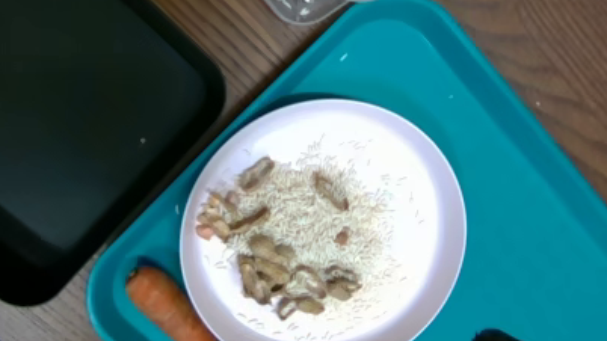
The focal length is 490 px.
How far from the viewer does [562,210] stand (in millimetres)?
374

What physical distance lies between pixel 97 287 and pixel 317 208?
0.151 meters

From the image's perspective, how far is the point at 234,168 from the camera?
1.021ft

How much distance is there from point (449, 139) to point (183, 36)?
0.614 ft

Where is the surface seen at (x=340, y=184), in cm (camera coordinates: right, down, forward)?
(2.3, 0.9, 32.6)

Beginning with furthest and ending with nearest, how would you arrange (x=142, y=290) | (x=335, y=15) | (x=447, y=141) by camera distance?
(x=447, y=141)
(x=335, y=15)
(x=142, y=290)

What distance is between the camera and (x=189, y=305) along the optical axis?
0.308 metres

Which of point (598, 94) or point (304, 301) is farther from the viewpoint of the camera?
point (598, 94)

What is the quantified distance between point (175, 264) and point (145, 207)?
0.146ft

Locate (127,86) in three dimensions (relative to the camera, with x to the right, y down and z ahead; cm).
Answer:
(-10.8, -5.2, 29.1)

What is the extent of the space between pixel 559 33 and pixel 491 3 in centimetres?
5.3

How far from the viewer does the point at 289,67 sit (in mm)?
300

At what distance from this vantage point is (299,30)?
31.1 cm

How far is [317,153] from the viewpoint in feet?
1.052

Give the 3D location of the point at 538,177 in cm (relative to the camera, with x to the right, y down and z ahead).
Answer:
(16.1, 0.5, 36.5)

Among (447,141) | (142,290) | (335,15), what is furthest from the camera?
(447,141)

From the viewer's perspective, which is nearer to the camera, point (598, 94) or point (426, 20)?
point (426, 20)

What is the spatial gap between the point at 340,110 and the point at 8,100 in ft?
0.674

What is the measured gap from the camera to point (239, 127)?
0.302 m

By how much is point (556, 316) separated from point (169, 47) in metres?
0.340

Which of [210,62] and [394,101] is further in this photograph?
[394,101]

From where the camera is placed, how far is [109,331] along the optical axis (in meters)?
0.305

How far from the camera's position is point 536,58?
1.144 feet
